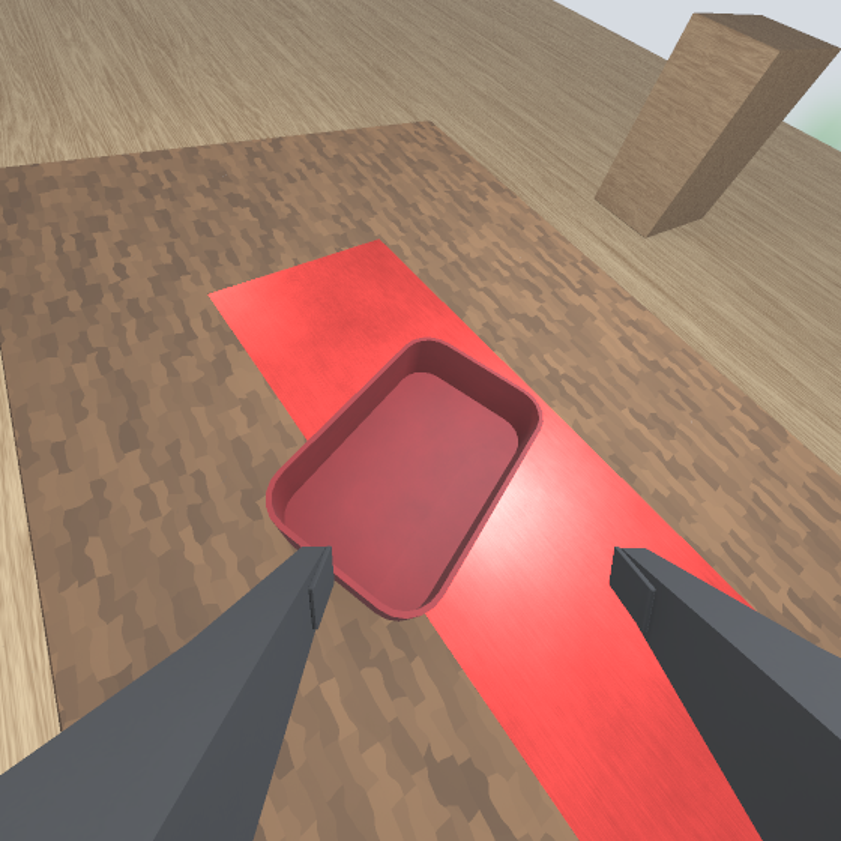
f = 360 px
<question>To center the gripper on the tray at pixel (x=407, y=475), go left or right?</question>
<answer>left</answer>
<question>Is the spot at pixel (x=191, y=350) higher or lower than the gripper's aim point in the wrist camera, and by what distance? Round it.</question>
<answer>up 4 cm</answer>
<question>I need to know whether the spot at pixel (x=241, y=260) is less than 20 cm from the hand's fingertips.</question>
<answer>no</answer>
